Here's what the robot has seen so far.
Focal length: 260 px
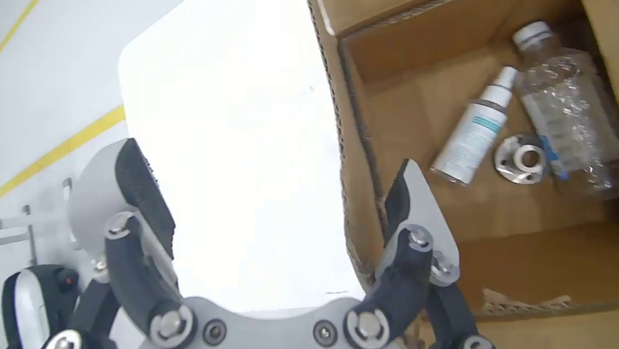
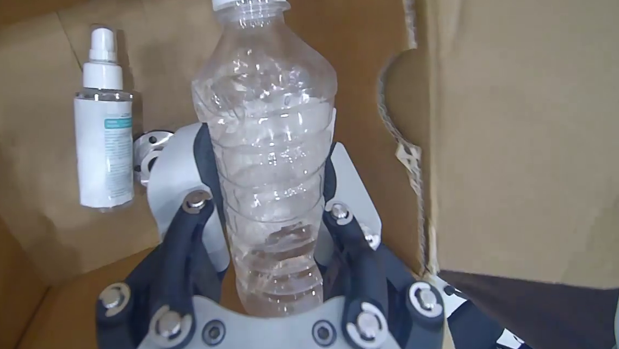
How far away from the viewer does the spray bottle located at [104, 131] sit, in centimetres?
The estimated depth of the spray bottle located at [104, 131] from the camera is 19 cm.
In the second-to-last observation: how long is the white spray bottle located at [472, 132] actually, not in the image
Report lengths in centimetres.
The estimated length of the white spray bottle located at [472, 132] is 14 cm.
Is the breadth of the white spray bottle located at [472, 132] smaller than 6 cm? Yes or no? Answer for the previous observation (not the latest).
Yes.
